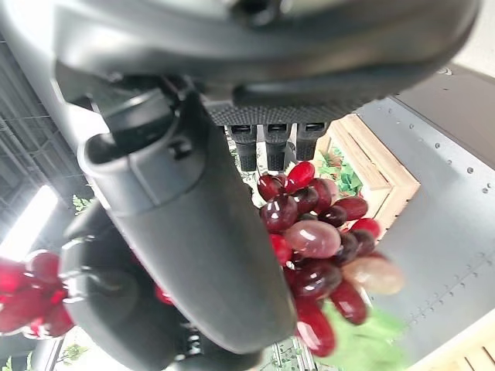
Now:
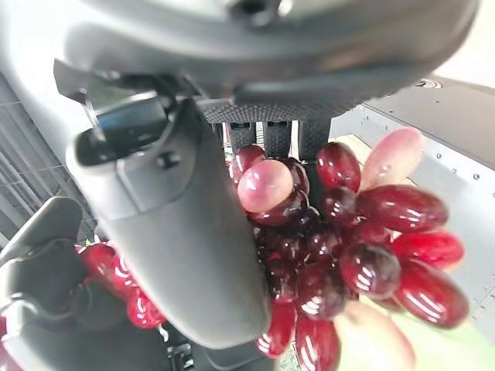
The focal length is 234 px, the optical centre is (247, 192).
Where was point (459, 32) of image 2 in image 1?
on the gripper
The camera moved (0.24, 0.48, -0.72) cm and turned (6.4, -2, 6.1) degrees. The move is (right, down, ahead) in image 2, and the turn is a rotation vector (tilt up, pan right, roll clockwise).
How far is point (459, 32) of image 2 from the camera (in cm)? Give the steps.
Same point in image 1: it moves with the camera, so can't triangulate
Depth by eye ≈ 4.8 cm
